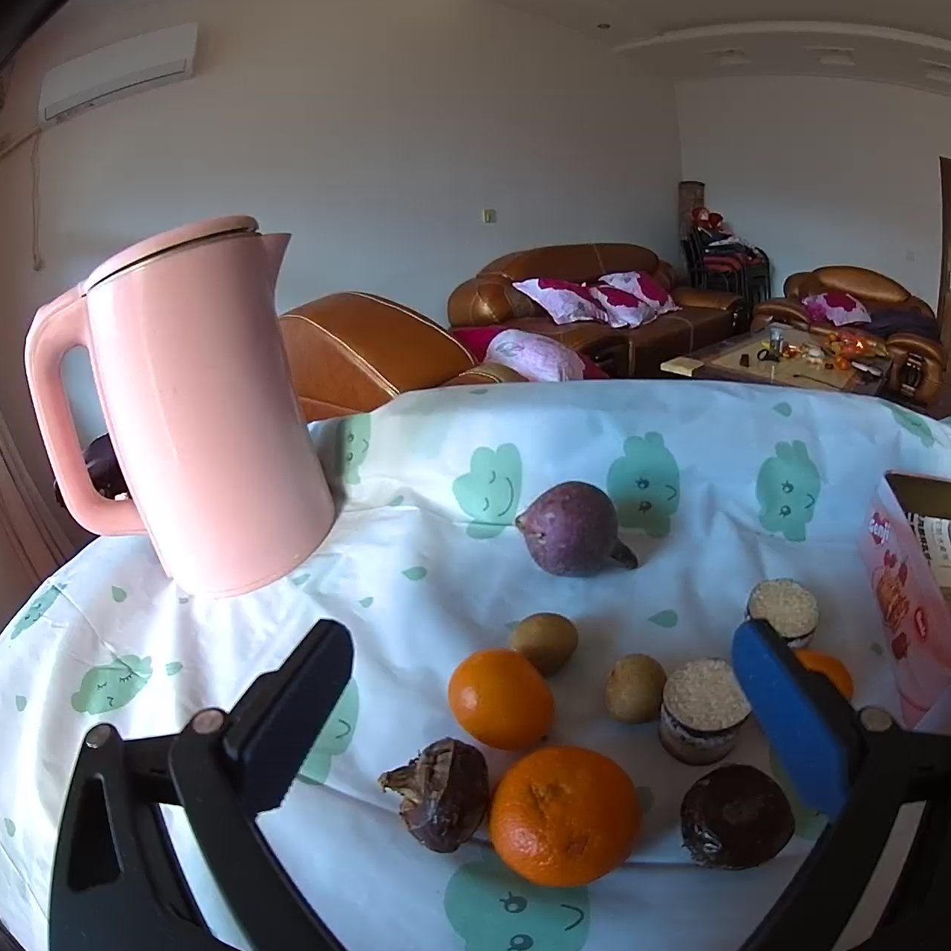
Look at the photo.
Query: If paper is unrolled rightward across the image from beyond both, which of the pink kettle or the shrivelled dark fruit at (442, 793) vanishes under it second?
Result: The shrivelled dark fruit
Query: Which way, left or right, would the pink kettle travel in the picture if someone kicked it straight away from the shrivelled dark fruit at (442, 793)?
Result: Left
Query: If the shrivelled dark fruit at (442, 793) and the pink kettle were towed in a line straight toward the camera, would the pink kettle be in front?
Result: No
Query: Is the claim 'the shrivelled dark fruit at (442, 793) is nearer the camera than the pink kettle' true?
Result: Yes
